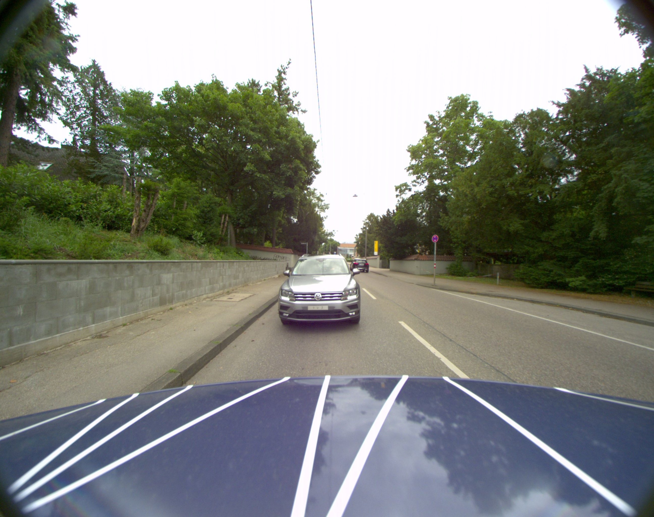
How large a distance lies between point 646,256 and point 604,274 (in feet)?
4.59

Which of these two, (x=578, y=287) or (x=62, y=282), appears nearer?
(x=62, y=282)

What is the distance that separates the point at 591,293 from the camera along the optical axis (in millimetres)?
10305

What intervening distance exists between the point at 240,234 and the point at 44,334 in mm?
20812

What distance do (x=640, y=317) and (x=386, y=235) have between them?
2117cm

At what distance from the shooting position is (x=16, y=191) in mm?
5580

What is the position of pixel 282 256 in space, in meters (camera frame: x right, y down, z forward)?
(-4.65, -0.51, 23.30)

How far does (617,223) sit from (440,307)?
1047cm

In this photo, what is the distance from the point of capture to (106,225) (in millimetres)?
7946

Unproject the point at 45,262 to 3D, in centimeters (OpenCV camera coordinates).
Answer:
(-498, 2, 405)

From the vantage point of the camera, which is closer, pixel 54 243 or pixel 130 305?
pixel 130 305

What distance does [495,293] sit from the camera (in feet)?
37.0

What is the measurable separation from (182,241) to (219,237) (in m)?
1.77

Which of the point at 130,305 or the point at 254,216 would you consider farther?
the point at 254,216

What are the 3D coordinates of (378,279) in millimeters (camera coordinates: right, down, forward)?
(3897, 1454, 17949)

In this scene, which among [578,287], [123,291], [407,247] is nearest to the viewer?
[123,291]

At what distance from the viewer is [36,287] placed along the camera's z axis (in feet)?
10.1

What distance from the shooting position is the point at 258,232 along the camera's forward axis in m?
18.5

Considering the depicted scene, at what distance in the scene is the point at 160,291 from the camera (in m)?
5.34

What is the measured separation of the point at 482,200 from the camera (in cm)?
1262

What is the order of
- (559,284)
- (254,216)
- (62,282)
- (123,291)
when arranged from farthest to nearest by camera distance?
(254,216), (559,284), (123,291), (62,282)

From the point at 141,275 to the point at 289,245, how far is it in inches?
768

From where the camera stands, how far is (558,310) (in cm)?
807
